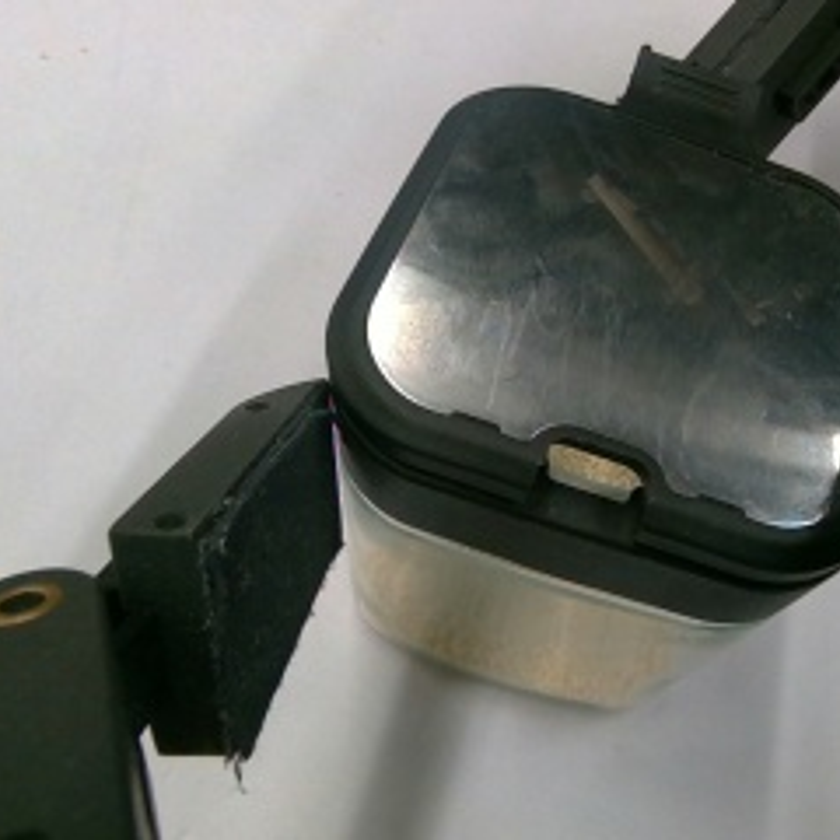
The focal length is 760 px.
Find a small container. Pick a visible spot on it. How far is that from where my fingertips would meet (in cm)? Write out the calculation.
Where the fingertips would meet: at (603, 433), depth ≈ 11.2 cm
Small container: at (610, 316), depth ≈ 8.9 cm
Ahead = object depth − fingertip depth = 8.9 − 11.2 = -2.3 cm
Right of the fingertips ≈ -0.1 cm
Down from the fingertips ≈ -1.4 cm
Straight-line distance = √(ahead² + right² + down²) = √((-2.3)² + (-0.1)² + (-1.4)²) = 2.7 cm
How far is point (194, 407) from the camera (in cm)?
18.0
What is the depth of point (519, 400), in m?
0.082
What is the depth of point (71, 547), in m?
0.159
